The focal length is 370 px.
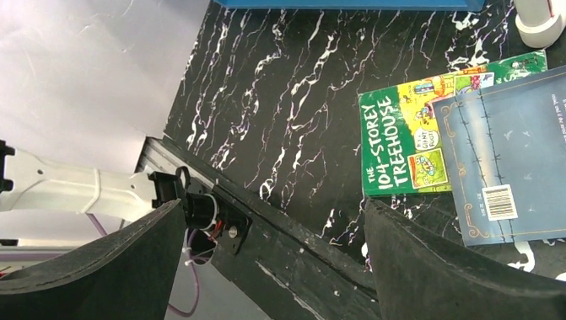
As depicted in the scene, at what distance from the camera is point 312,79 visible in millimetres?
572

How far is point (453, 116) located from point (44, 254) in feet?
2.707

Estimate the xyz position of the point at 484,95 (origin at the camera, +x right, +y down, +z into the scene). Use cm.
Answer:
(19.3, -6.2, 35.0)

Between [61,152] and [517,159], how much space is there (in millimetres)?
808

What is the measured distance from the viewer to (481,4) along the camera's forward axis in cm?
41.3

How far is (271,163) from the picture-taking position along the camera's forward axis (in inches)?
23.56

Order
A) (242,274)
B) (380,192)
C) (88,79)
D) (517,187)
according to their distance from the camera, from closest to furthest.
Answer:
(517,187) < (380,192) < (242,274) < (88,79)

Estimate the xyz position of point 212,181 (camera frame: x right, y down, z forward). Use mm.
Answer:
(-133, 41, 694)

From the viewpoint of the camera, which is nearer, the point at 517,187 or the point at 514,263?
the point at 517,187

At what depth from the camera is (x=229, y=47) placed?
0.737 metres

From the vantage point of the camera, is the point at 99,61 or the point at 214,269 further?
the point at 99,61

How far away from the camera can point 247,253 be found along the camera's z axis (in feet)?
1.956

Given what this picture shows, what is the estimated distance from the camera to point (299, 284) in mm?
520

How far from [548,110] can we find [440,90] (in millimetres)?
109

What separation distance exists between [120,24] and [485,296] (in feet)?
2.747

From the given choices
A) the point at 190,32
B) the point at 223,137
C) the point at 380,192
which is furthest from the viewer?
the point at 190,32

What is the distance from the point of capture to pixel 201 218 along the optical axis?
610mm

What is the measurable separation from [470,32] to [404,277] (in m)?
0.413

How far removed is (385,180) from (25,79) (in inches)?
26.60

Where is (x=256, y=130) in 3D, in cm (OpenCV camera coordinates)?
(-4.7, -5.2, 63.8)

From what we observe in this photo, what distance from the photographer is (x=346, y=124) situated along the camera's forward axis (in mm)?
515

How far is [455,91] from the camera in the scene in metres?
0.398

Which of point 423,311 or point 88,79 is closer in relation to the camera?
point 423,311
